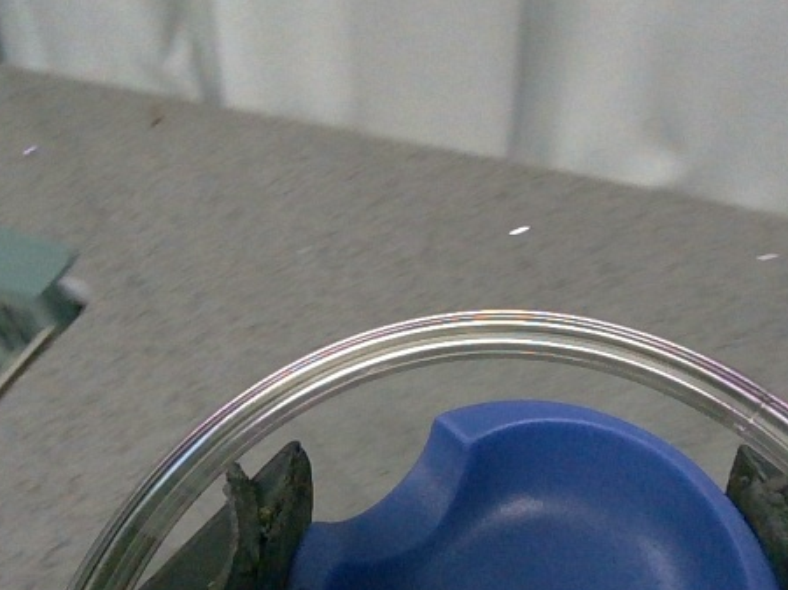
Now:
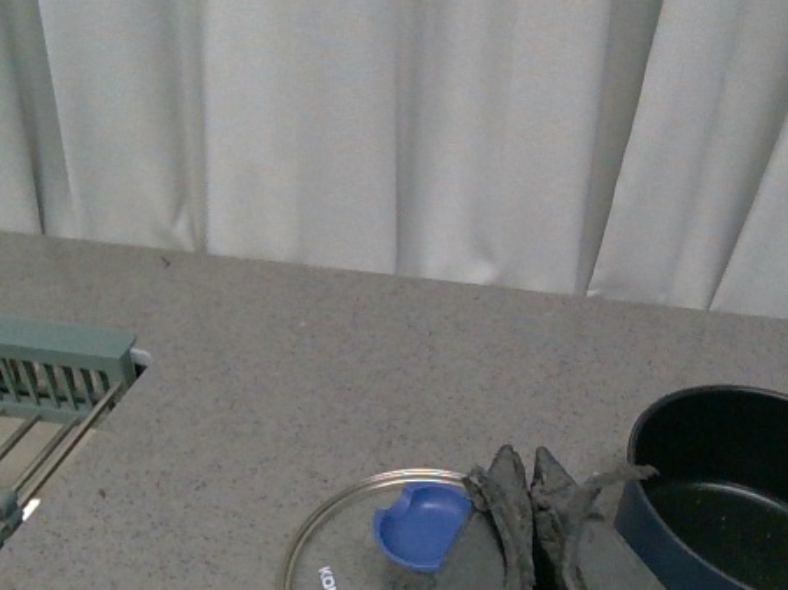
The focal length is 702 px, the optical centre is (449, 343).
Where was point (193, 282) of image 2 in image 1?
[187, 156]
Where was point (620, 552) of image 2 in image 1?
on the gripper
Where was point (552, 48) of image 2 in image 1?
out of view
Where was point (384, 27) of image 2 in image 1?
out of view
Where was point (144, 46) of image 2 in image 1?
out of view
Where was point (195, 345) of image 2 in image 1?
[161, 278]
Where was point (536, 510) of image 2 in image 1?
on the gripper
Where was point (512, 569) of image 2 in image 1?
on the gripper
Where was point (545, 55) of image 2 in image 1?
out of view
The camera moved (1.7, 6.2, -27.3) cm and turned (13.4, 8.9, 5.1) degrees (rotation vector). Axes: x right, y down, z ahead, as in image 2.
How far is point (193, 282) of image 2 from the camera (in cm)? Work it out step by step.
In image 1: (187, 156)
Lens distortion: small
Without the rotation = (187, 156) rotated by (-13.4, -8.9, -5.1) degrees = (55, 347)
Parallax in x = 55 - 193 = -138 px
Pixels from centre = 55 - 449 = -394 px
Depth = (focal length * move right - pixels from centre * move ahead) / parallax = (702 * 1.7 - (-394) * (-27.3)) / (-138) = (1193.4 - 10756.2) / (-138) = -9562.8 / (-138) = 69.3 cm
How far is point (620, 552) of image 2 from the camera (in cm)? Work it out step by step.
In image 1: it moves with the camera, so can't triangulate
Depth ~ 7.8 cm
